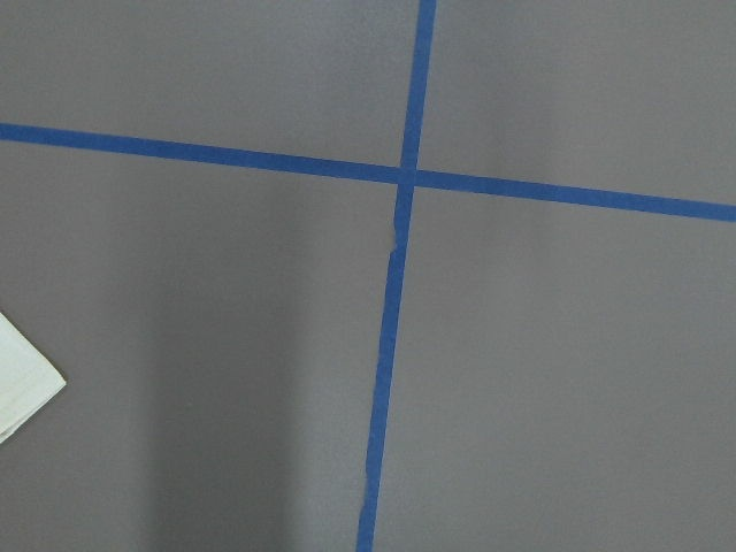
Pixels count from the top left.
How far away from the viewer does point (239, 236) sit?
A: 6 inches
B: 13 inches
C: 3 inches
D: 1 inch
B

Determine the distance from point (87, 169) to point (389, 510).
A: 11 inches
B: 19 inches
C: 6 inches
A

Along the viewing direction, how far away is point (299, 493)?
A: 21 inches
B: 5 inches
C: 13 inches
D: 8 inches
C

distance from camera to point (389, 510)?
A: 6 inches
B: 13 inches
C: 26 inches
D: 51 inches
B

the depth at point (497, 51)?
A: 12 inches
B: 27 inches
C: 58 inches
A

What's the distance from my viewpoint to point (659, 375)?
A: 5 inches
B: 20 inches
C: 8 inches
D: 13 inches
D

